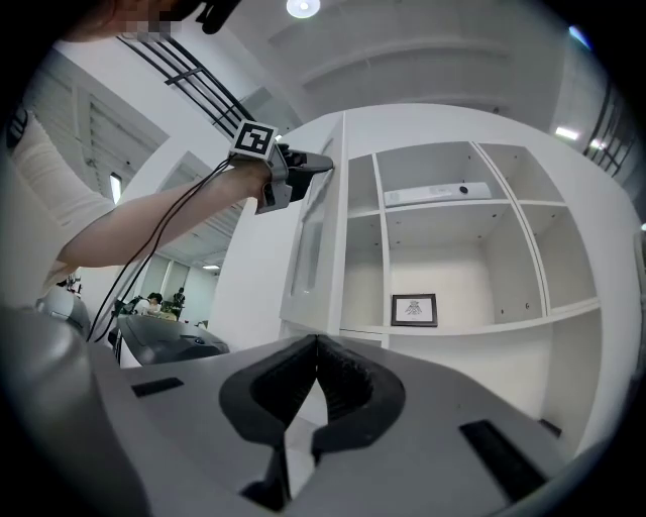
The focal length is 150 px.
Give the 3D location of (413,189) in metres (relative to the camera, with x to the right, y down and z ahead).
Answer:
(0.270, -0.209, 0.387)

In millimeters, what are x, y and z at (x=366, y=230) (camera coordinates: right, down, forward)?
(154, -100, 504)

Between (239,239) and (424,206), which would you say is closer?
(424,206)

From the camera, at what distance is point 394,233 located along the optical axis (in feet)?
1.609

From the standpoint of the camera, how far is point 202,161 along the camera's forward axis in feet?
3.388

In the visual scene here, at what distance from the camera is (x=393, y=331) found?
0.296 metres

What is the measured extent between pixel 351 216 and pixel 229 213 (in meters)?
2.388

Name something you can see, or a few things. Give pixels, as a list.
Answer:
- open door (313, 242)

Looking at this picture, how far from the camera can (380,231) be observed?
49.6cm

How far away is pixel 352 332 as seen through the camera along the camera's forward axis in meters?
0.329

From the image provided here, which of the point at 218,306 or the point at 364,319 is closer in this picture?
the point at 364,319

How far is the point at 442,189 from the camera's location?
1.128 feet

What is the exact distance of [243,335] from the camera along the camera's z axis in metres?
0.782

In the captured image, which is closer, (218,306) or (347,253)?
(347,253)

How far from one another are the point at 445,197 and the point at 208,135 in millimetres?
1917

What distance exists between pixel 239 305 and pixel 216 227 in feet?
7.816

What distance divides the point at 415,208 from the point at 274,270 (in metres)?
0.751

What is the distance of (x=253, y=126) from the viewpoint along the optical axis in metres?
0.192
